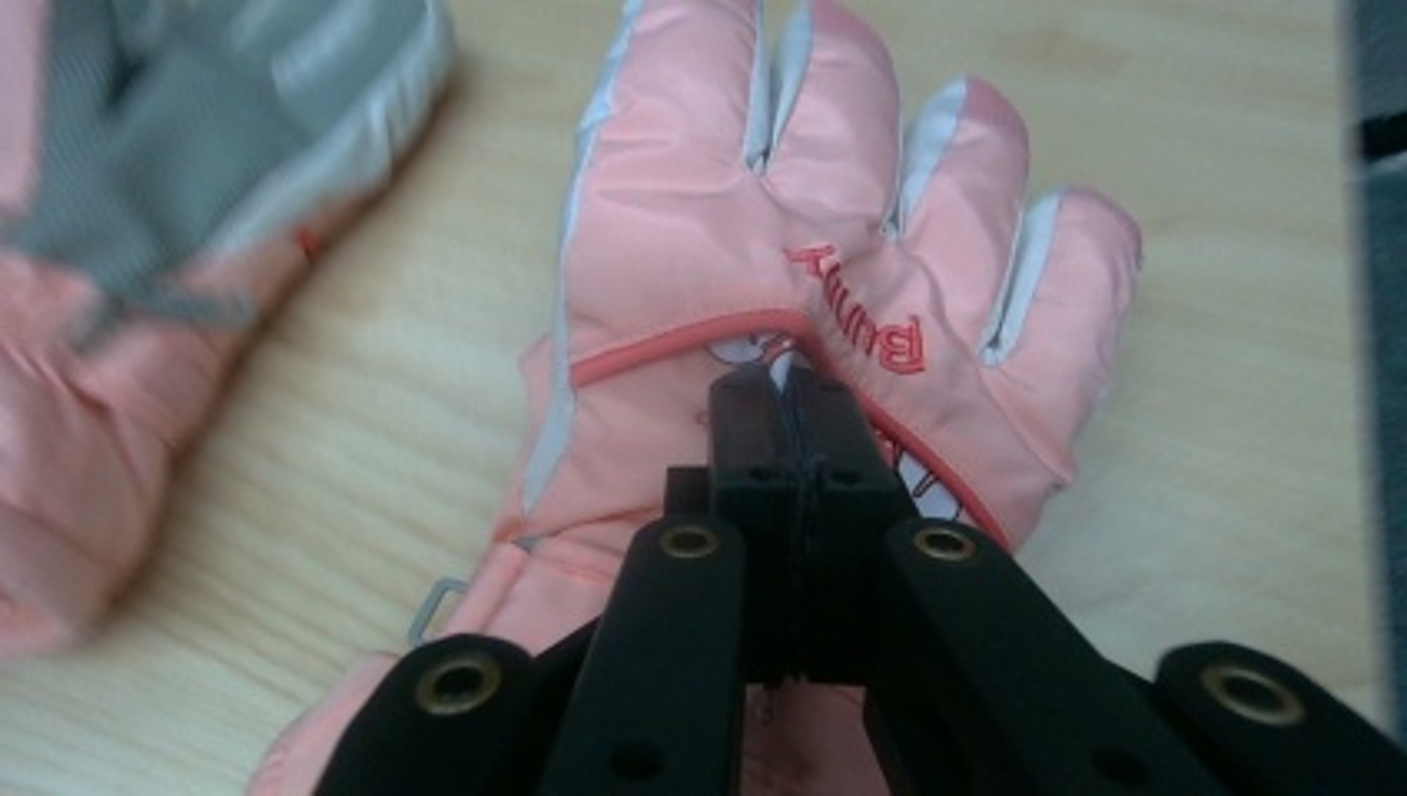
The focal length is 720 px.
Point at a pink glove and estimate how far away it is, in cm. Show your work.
Location: (774, 237)
Opposite edges: (560, 295), (1076, 432)
Apparent size = √((1076 − 560)² + (432 − 295)²) = 534 px
True size ≈ 9.1 cm
Depth = focal length × true size ÷ apparent size = 720 × 9.1 ÷ 534 = 12.3 cm
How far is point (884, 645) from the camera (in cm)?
7.5
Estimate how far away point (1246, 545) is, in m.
0.147
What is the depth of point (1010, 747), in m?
0.048
